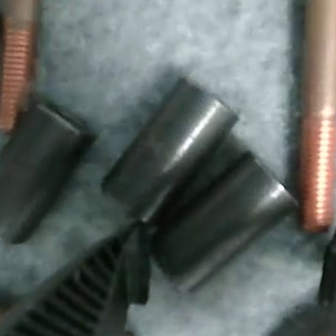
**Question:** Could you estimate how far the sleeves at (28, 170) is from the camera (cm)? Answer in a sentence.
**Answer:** From where the picture was taken, the sleeves at (28, 170) are about 11.9 centimeters away.

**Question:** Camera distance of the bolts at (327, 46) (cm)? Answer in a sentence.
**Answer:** The camera's distance to the bolts at (327, 46) comes out to 11.2 centimeters.

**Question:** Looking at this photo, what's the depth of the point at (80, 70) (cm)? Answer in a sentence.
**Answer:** The photo places the point at (80, 70) at a depth of 12.9 centimeters.

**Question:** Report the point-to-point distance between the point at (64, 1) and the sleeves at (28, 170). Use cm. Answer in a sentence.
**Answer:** The distance from the point at (64, 1) to the sleeves at (28, 170) is 4.5 centimeters.

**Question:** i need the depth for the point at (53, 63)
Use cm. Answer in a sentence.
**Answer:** From the look of it, the point at (53, 63) is 13.0 centimeters from the camera.

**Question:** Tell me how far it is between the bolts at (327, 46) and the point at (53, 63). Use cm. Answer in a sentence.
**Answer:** distance from the bolts at (327, 46) to the point at (53, 63) is roughly 6.9 centimeters

